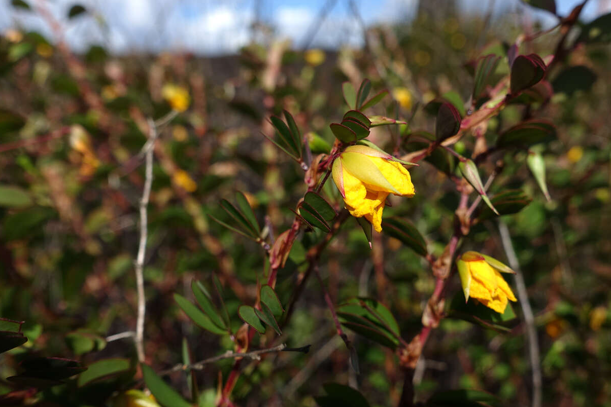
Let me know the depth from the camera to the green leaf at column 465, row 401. Approximately 0.145 metres
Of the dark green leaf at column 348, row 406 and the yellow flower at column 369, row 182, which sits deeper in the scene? The dark green leaf
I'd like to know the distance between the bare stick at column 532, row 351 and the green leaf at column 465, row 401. Approximately 0.073 metres
